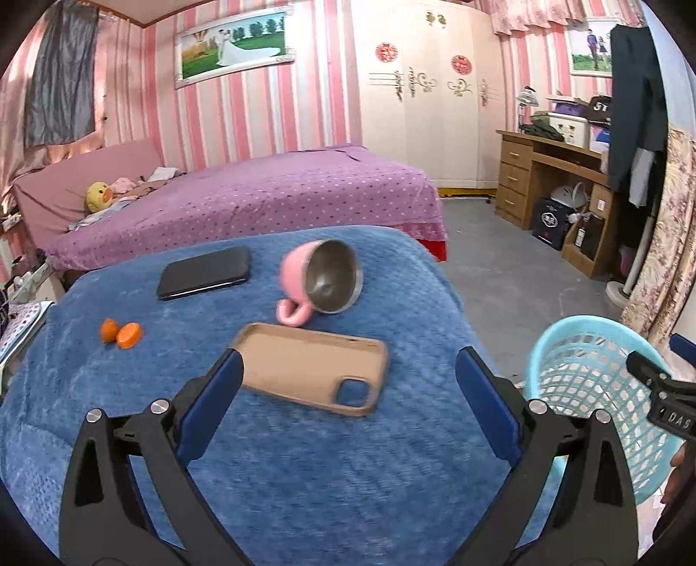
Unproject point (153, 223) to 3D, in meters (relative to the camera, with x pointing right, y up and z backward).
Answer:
(-0.802, 0.221, -0.885)

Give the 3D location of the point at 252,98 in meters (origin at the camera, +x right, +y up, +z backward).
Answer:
(-1.000, 1.879, -2.241)

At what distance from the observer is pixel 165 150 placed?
229.2 cm

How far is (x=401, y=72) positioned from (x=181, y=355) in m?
2.54

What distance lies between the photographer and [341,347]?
244 mm

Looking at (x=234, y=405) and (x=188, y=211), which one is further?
(x=188, y=211)

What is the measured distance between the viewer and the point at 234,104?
2.23 m

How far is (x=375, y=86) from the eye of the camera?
187.8 cm

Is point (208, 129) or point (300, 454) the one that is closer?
point (300, 454)

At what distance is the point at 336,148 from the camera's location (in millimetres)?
2280

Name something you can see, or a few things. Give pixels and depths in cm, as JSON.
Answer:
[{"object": "tan phone case", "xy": [304, 370], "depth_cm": 22.6}, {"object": "black phone", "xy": [204, 271], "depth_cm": 35.9}, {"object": "blue blanket", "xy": [304, 457], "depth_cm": 15.7}, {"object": "pink mug", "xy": [322, 279], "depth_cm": 33.3}]

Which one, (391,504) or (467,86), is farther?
(467,86)

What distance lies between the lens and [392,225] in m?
1.03

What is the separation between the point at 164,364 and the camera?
0.756 feet

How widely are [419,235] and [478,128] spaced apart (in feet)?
6.51

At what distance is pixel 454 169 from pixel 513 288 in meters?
1.66

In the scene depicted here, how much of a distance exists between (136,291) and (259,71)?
2839 millimetres

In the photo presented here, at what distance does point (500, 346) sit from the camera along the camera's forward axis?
848 millimetres
